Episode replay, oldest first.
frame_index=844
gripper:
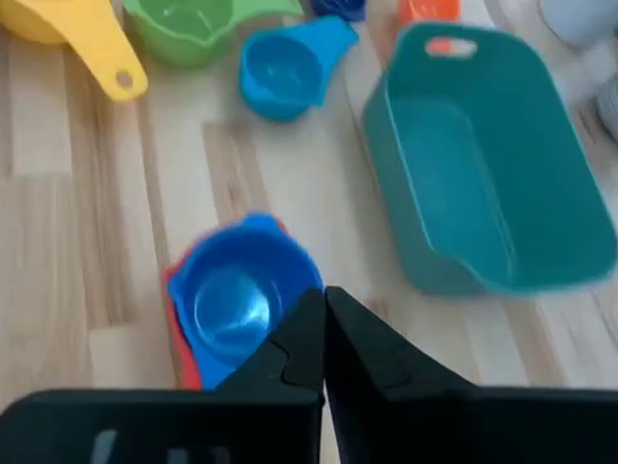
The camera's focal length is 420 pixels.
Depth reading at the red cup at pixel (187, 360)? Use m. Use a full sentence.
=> The camera sees the red cup at pixel (187, 360) at a depth of 0.199 meters.
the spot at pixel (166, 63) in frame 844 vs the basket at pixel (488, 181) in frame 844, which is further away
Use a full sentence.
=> Of the spot at pixel (166, 63) in frame 844 and the basket at pixel (488, 181) in frame 844, the more remote from the camera is the basket at pixel (488, 181) in frame 844.
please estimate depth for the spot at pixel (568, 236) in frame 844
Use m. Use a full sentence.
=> The range from the camera to the spot at pixel (568, 236) in frame 844 is 0.329 meters.
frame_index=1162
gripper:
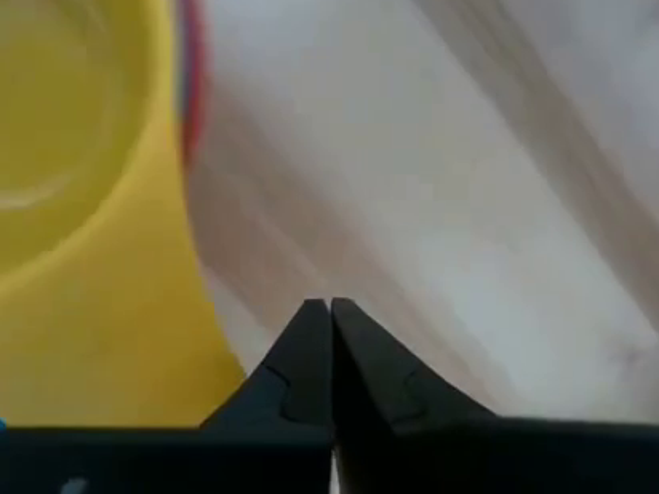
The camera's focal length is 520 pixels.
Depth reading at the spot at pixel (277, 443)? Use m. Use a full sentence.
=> The spot at pixel (277, 443) appears at a camera distance of 0.033 meters.
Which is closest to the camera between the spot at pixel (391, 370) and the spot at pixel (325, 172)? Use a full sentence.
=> Comparing how far the spot at pixel (391, 370) and the spot at pixel (325, 172) are from the camera, the nearer is the spot at pixel (391, 370).
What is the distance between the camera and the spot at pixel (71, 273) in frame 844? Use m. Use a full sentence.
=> The estimated depth of the spot at pixel (71, 273) in frame 844 from the camera is 0.237 meters.
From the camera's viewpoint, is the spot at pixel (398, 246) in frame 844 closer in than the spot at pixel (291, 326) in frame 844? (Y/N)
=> N
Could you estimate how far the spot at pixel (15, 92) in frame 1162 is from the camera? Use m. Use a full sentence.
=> The range from the camera to the spot at pixel (15, 92) in frame 1162 is 0.112 meters.
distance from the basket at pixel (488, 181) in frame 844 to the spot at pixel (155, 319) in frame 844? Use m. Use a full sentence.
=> The Euclidean distance from the basket at pixel (488, 181) in frame 844 to the spot at pixel (155, 319) in frame 844 measures 0.312 meters.
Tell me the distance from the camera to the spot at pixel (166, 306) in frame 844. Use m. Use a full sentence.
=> Looking through the camera, the spot at pixel (166, 306) in frame 844 is about 0.251 meters away.
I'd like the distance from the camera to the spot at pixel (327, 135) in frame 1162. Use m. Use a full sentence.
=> As far as I can tell, the spot at pixel (327, 135) in frame 1162 is 0.140 meters from the camera.
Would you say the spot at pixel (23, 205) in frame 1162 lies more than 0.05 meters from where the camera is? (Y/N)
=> Y
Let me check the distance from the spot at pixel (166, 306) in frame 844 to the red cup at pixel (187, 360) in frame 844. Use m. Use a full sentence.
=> The red cup at pixel (187, 360) in frame 844 lies at a distance from the spot at pixel (166, 306) in frame 844 of about 0.062 meters.
